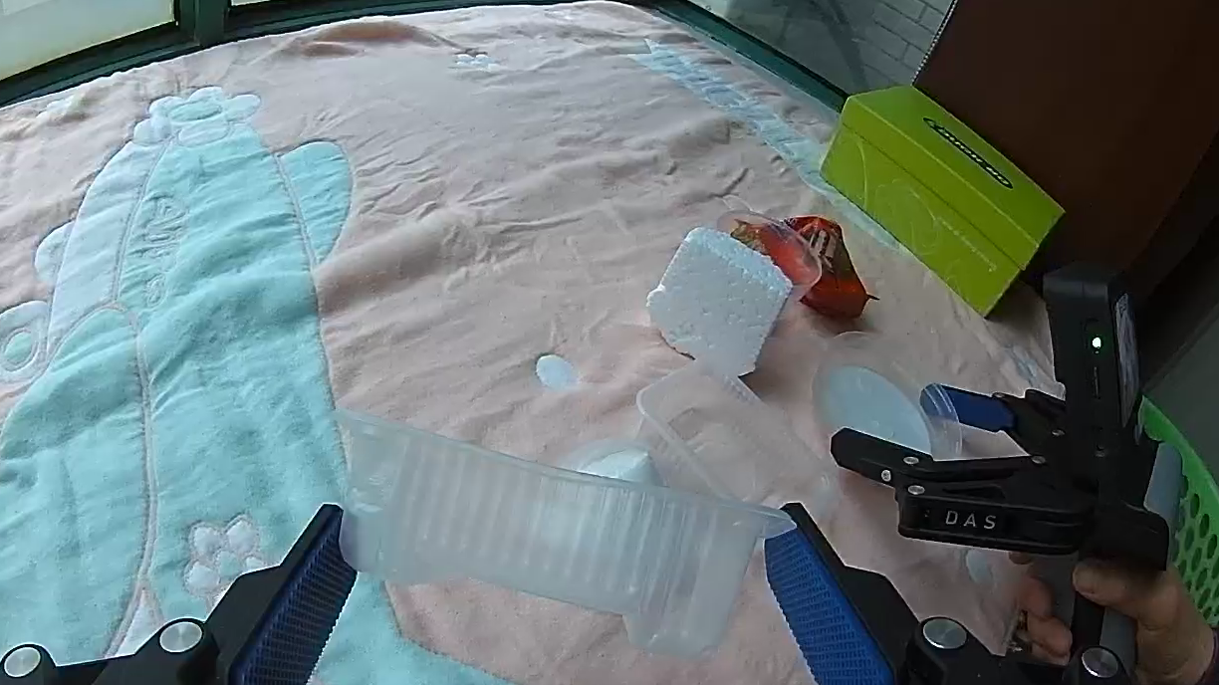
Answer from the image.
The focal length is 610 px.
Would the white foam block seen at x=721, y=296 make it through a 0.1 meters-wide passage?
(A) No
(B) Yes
B
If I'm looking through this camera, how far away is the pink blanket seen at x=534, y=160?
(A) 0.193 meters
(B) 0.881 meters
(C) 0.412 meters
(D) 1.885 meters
C
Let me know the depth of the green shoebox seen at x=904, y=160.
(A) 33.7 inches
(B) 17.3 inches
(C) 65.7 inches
B
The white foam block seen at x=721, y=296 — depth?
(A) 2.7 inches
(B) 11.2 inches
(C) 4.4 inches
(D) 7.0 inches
B
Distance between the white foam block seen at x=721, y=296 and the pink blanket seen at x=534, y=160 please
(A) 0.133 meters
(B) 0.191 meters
B
